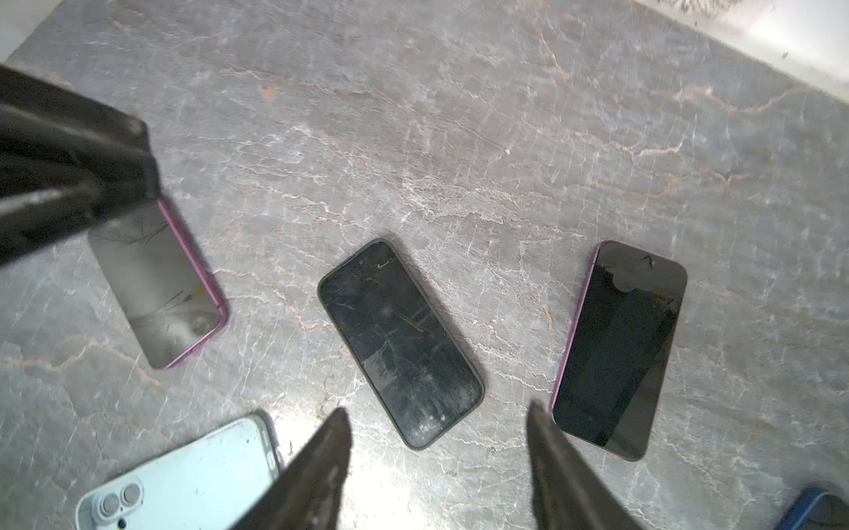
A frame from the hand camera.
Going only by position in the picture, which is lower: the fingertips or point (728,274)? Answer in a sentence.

In the picture, the fingertips appear lower than point (728,274).

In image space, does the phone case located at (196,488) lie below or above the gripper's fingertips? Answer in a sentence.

In the picture, the phone case located at (196,488) is below the gripper's fingertips.

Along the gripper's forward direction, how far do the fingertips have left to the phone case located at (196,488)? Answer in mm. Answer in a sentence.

The forward offset of the phone case located at (196,488) from the gripper's fingertips along the gripper's pointing direction is 74 millimeters.

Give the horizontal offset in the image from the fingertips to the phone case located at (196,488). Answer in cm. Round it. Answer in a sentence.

Measured left/right from the fingertips, the phone case located at (196,488) sits 19 centimeters to the left.

